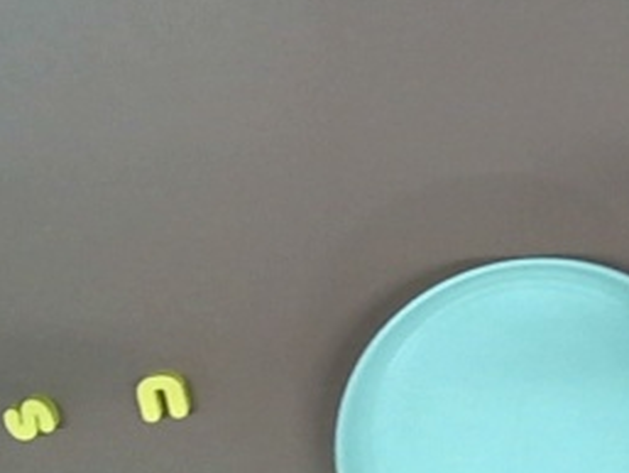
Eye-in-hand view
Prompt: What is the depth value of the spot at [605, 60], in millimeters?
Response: ~436 mm

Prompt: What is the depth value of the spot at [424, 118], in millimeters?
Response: ~453 mm

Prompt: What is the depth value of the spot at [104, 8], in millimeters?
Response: ~462 mm

